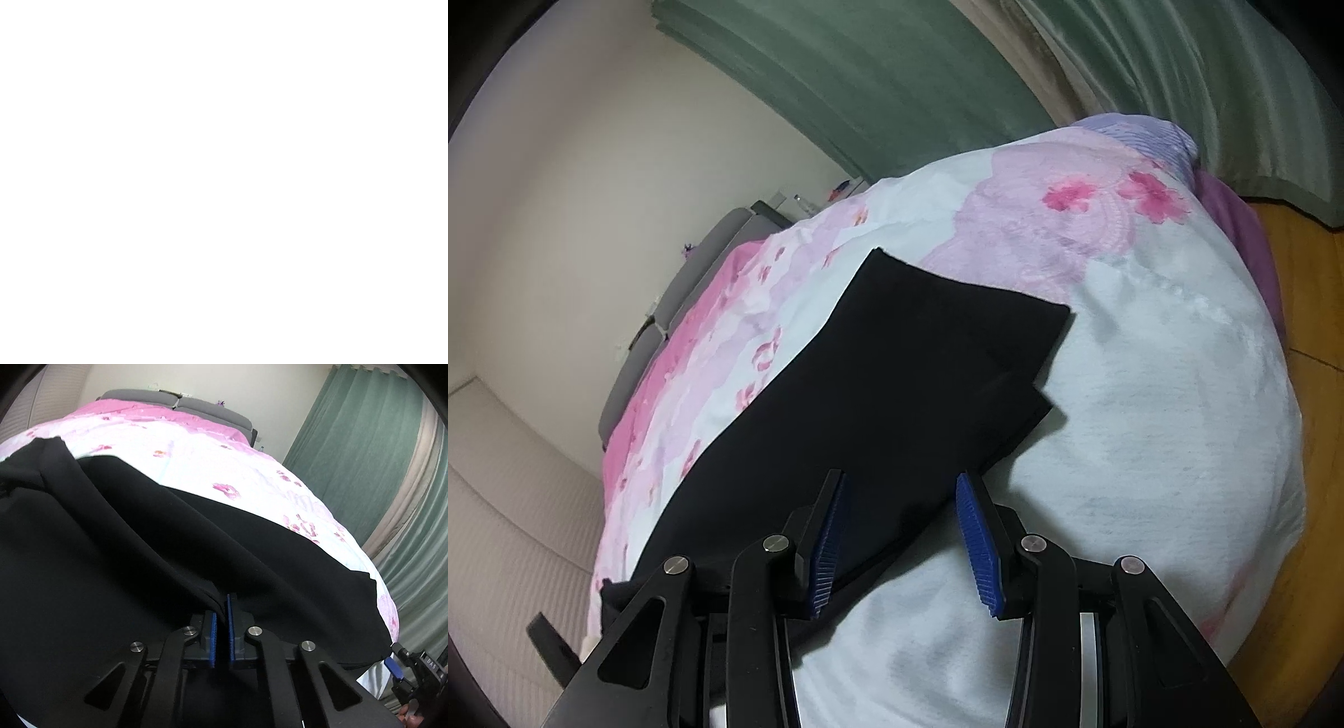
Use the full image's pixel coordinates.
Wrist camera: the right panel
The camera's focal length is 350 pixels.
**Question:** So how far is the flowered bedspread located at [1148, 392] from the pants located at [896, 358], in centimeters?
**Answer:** 12.6 cm

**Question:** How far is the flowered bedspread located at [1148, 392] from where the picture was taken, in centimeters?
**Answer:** 10.8 cm

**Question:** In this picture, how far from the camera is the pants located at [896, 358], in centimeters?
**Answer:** 18.5 cm

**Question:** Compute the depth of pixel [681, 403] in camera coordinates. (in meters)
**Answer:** 0.567 m

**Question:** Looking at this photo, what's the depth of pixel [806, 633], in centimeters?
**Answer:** 14.7 cm

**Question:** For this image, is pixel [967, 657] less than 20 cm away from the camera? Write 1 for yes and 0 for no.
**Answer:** 1

